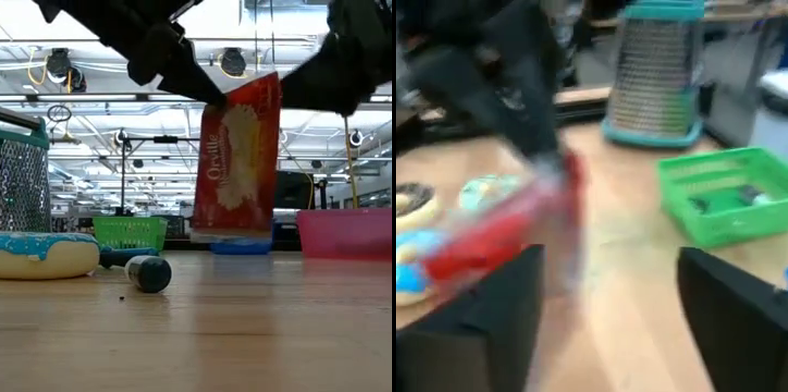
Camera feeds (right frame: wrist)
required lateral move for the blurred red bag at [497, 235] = Left.
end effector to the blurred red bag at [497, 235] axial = 24 mm.
